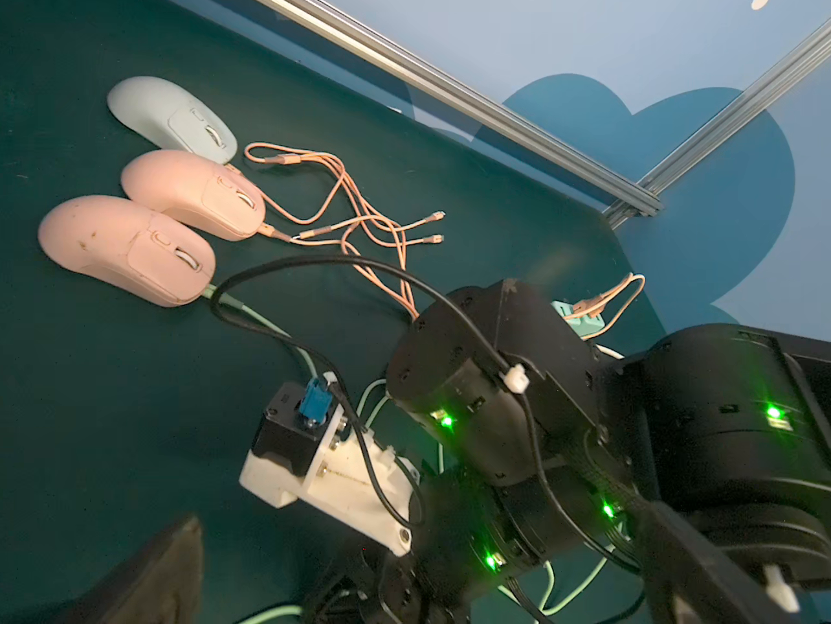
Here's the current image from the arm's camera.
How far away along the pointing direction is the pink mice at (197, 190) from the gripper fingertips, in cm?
26.6 cm

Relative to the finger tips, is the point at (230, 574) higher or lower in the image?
lower

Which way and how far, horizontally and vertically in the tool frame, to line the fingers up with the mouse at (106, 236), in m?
left: 0.202 m; down: 0.022 m

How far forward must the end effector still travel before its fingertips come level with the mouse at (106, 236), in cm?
19.6 cm

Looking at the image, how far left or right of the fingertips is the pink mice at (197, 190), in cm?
left: 17.5 cm

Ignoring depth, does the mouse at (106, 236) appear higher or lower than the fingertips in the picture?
higher

